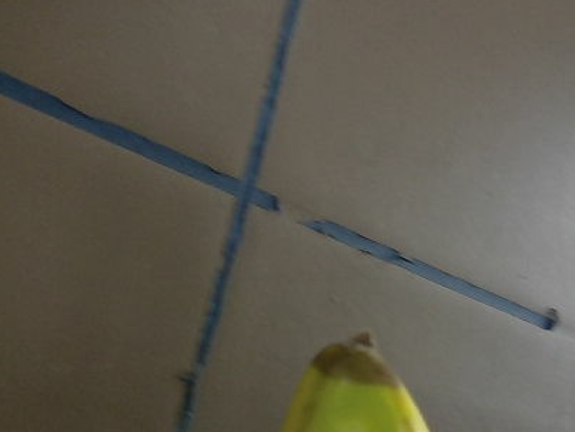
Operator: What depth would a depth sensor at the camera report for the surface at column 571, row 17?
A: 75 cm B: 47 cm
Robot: B: 47 cm
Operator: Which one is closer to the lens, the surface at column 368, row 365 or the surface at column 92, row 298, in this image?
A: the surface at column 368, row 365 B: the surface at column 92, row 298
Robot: A: the surface at column 368, row 365
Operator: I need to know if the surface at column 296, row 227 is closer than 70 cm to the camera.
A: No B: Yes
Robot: B: Yes
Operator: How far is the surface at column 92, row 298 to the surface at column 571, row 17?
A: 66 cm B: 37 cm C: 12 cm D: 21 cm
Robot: B: 37 cm
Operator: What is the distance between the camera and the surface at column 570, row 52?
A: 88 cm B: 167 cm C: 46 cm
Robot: C: 46 cm
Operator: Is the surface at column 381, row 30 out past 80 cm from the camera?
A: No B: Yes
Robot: A: No
